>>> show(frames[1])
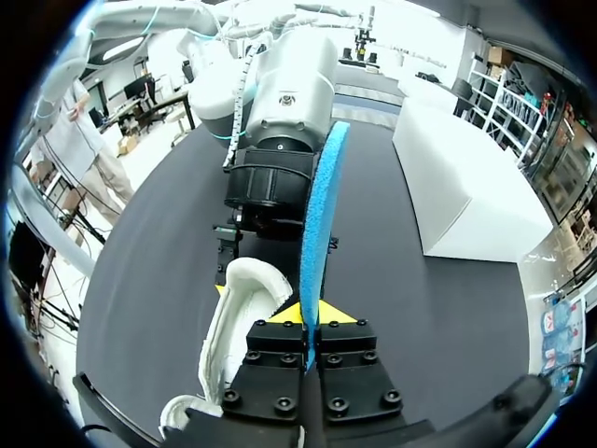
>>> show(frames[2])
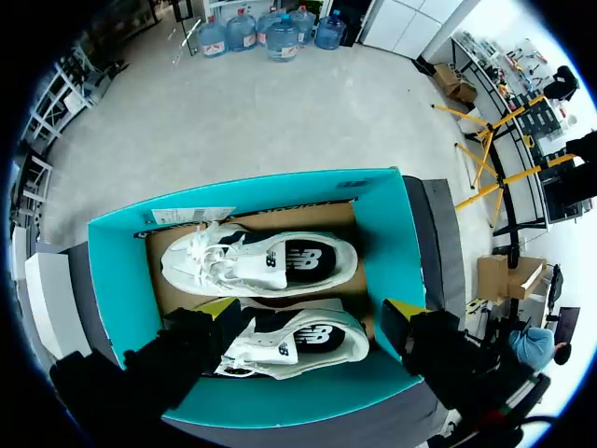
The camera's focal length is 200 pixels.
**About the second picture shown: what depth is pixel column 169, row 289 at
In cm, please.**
26.8

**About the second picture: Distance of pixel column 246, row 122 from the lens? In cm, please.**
114.0

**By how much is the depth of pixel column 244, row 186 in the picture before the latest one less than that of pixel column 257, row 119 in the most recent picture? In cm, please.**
102.9

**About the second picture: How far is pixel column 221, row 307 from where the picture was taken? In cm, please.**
8.9

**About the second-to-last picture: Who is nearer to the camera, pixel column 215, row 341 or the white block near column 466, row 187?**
pixel column 215, row 341

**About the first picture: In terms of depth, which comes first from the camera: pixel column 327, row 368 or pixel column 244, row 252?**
pixel column 327, row 368

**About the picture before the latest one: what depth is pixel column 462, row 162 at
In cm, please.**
20.3

